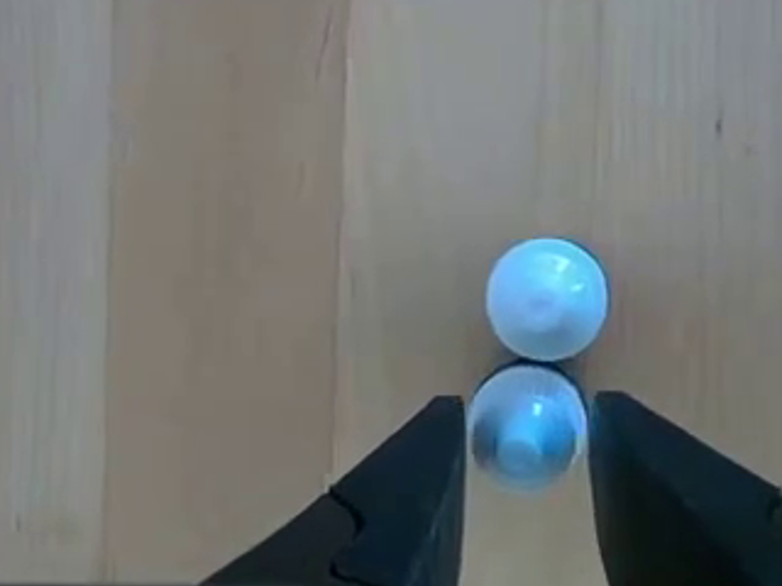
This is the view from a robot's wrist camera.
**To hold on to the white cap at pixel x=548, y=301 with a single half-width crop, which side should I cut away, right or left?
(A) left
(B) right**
A

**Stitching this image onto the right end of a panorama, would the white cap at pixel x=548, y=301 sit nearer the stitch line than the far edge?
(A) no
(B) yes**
A

